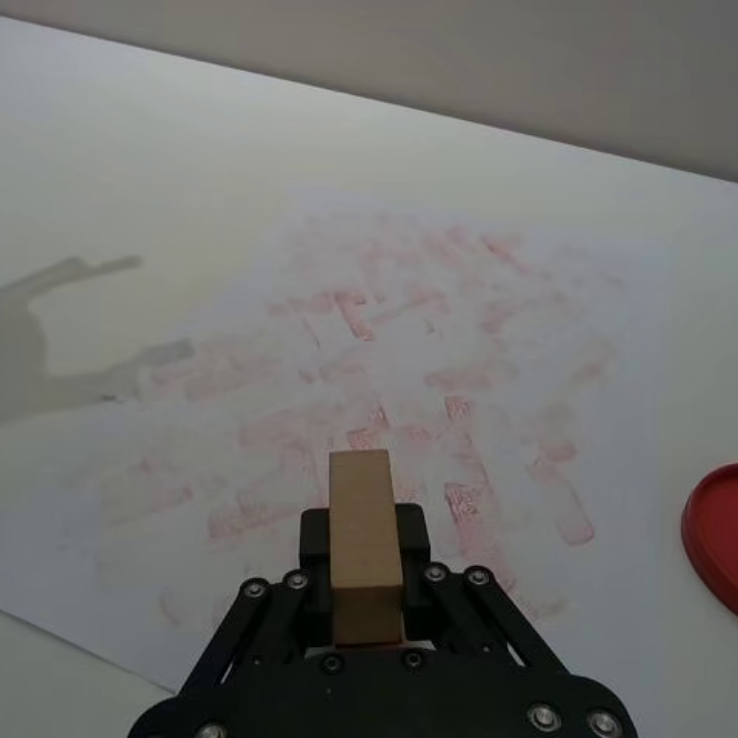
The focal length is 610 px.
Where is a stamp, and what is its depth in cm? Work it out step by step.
Location: (362, 525)
Opposite edges: (330, 549), (401, 546)
Apparent size = √((401 − 330)² + (549 − 546)²) = 71 px
Actual size ≈ 1.7 cm
Depth = focal length × actual size / apparent size = 610 × 1.7 / 71 = 14.6 cm
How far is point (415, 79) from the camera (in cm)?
48.8
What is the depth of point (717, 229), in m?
0.349
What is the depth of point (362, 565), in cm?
14.5
